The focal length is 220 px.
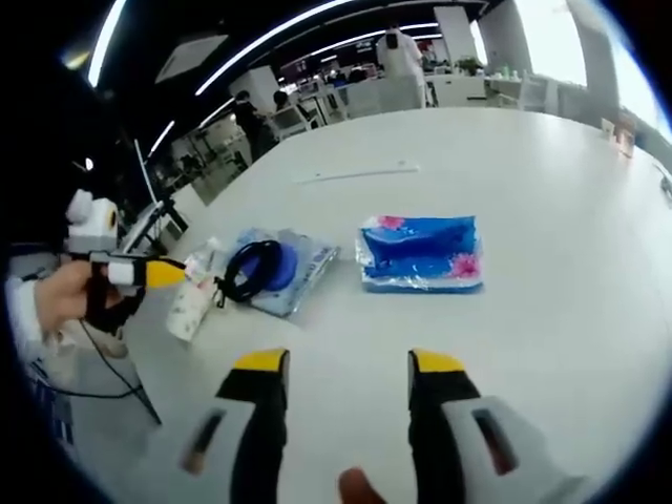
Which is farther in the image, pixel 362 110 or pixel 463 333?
pixel 362 110

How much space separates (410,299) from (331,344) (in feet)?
0.298

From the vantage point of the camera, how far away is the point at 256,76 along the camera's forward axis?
3.494m

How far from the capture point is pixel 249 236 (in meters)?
0.365

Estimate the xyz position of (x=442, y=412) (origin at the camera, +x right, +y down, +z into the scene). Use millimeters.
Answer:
(33, 53, 55)

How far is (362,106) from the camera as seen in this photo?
1.079 metres

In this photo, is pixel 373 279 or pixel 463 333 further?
pixel 373 279

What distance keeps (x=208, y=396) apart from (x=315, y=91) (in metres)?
3.873

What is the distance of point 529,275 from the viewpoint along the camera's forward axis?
0.173 metres

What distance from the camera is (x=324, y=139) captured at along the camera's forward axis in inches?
29.69

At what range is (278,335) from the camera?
0.233 m

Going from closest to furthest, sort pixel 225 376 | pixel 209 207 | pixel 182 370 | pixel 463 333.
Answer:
pixel 463 333 → pixel 225 376 → pixel 182 370 → pixel 209 207

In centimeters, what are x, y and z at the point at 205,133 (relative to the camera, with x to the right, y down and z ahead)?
(-339.3, -294.1, 393.3)

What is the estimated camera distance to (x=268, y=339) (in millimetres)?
232

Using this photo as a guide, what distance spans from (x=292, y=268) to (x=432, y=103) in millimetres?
2953

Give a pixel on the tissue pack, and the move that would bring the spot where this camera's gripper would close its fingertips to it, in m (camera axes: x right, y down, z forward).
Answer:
(422, 252), offset (0.073, -0.058, 0.103)

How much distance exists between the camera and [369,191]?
1.238 ft

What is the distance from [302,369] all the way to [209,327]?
18.3 cm
